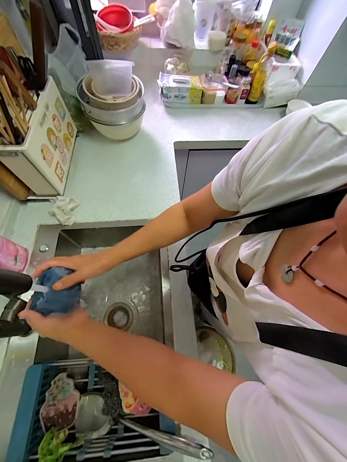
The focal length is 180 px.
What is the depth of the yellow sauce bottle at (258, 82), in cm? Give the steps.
Edge pixels: (265, 53), (252, 104)
Real span ≈ 27.0 cm
Span in pixels = √((265 − 252)² + (104 − 53)²) = 53 px
Distance = focal length × real span ÷ span in pixels = 180 × 27.0 ÷ 53 = 91.7 cm
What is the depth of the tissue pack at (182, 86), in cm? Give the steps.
Edge pixels: (158, 88), (202, 88)
Real span ≈ 23.1 cm
Span in pixels = 202 − 158 = 44 px
Distance = focal length × real span ÷ span in pixels = 180 × 23.1 ÷ 44 = 94.5 cm
